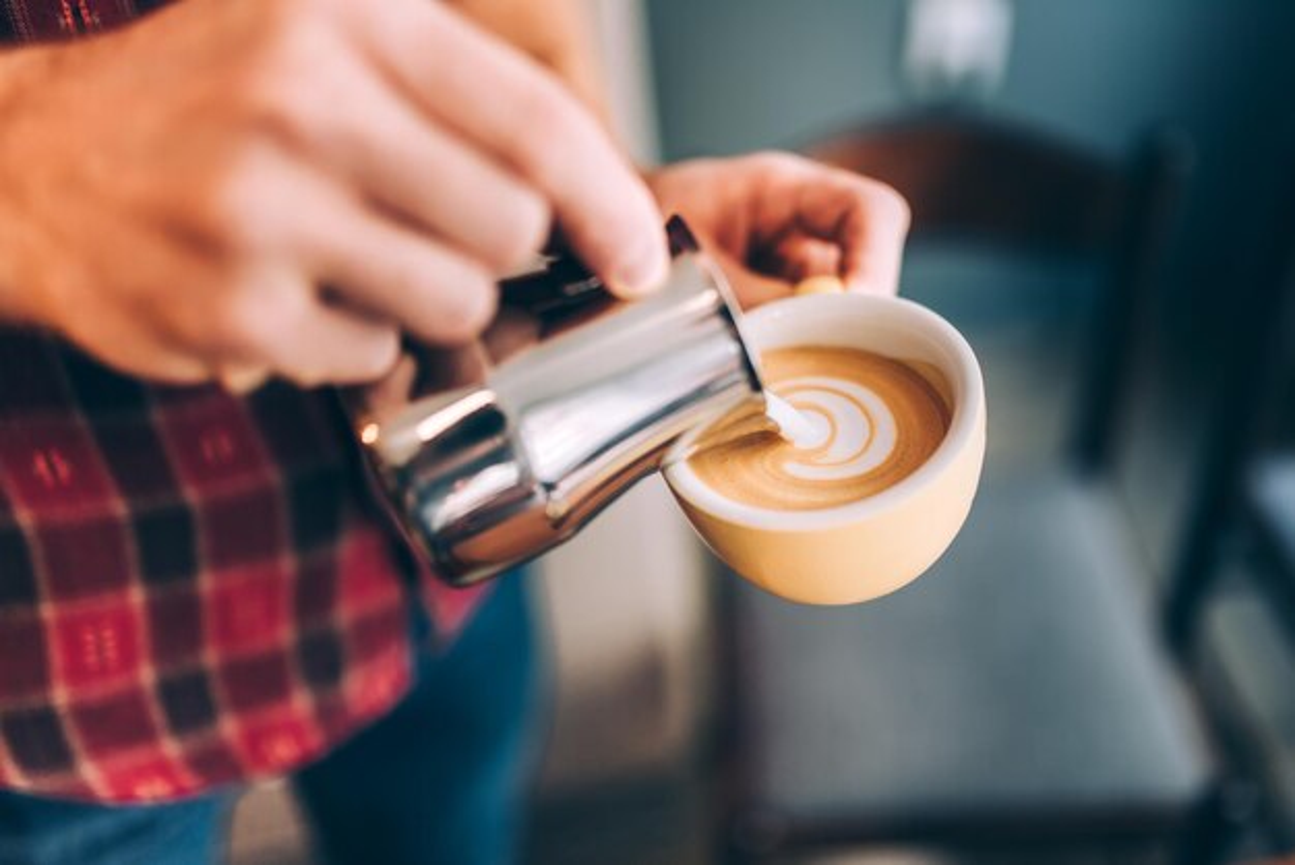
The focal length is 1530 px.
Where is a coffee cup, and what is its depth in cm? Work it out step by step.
Location: (876, 518)
Edges: (785, 597), (929, 311)
Size in pixels = √((929 - 785)² + (597 - 311)²) = 320 px
True size ≈ 9.8 cm
Distance from the camera = focal length · true size / size in pixels = 1530 · 9.8 / 320 = 46.9 cm
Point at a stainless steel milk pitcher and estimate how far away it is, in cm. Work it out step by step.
Location: (557, 414)
Edges: (396, 514), (731, 303)
Size in pixels = √((731 - 396)² + (514 - 303)²) = 396 px
True size ≈ 11.3 cm
Distance from the camera = focal length · true size / size in pixels = 1530 · 11.3 / 396 = 43.7 cm
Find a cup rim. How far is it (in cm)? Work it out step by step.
Location: (886, 497)
Edges: (716, 518), (969, 348)
Size in pixels = √((969 - 716)² + (518 - 348)²) = 305 px
True size ≈ 9.3 cm
Distance from the camera = focal length · true size / size in pixels = 1530 · 9.3 / 305 = 46.7 cm
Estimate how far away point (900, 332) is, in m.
0.514
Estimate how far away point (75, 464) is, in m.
0.627
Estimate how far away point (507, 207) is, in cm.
38.9
